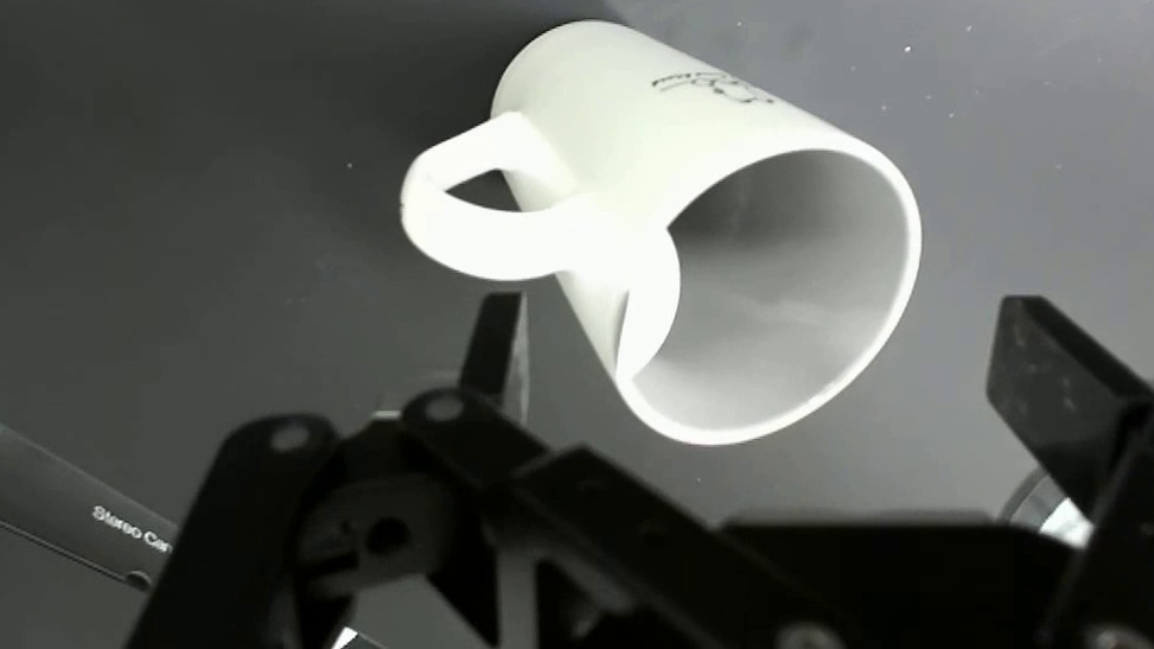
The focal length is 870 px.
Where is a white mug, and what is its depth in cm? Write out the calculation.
Position in the image: (720, 226)
Edge pixels: (500, 85), (864, 366)
Apparent span = sqrt((864 - 500)^2 + (366 - 85)^2) = 460 px
Real span ≈ 14.2 cm
Distance = focal length * real span / apparent span = 870 * 14.2 / 460 = 26.9 cm
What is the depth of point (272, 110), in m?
0.27
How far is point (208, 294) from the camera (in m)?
0.29
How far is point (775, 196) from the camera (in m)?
0.27
